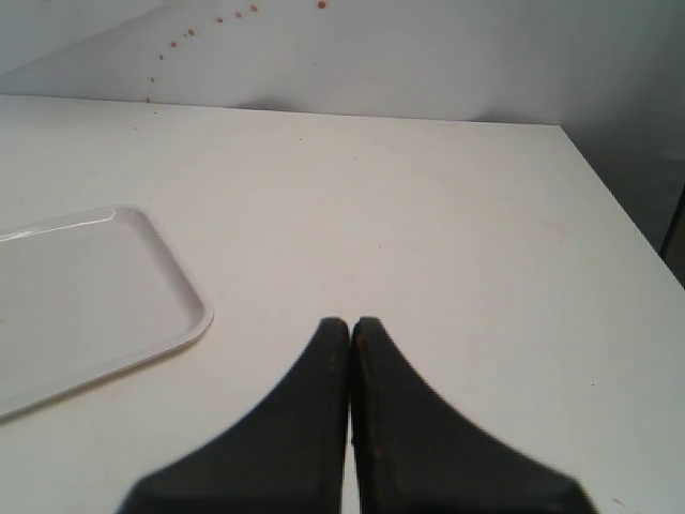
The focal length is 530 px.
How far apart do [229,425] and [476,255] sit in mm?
258

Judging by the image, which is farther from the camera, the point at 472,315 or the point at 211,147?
the point at 211,147

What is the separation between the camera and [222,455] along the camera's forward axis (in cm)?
6.2

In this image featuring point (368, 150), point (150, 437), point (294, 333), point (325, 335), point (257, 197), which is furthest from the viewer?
point (368, 150)

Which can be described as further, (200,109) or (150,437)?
(200,109)

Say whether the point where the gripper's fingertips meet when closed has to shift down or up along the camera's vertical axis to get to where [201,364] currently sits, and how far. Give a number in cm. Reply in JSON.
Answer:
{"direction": "down", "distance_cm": 5.1}

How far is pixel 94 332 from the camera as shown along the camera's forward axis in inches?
14.20

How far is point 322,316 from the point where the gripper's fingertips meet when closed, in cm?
27.0

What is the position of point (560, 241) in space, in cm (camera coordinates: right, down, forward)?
(20.1, 0.7, 49.0)

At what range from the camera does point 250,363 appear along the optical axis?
13.64 inches

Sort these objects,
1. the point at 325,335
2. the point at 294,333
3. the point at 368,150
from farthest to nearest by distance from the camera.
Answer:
the point at 368,150, the point at 294,333, the point at 325,335

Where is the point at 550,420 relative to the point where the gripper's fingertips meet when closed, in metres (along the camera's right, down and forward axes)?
(0.125, 0.079, 0.203)

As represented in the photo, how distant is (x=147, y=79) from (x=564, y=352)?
618 millimetres

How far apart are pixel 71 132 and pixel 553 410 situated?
0.599 metres

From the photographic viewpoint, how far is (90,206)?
0.499 meters

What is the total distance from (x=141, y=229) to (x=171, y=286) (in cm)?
8.6

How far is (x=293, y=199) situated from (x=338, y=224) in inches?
2.45

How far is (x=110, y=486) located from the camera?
10.76 inches

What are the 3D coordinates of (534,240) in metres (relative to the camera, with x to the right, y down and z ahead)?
(0.177, 0.006, 0.488)

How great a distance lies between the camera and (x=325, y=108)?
0.729m

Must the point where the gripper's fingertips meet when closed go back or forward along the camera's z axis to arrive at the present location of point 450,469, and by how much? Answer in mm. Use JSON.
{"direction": "back", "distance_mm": 61}

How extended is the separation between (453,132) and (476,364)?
1.340ft

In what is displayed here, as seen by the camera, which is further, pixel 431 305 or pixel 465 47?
pixel 465 47

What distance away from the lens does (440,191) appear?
559mm

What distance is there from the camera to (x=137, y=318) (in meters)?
0.373

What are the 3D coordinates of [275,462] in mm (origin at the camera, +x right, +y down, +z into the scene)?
(-8, 26, 61)

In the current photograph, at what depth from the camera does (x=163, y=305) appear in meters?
0.386
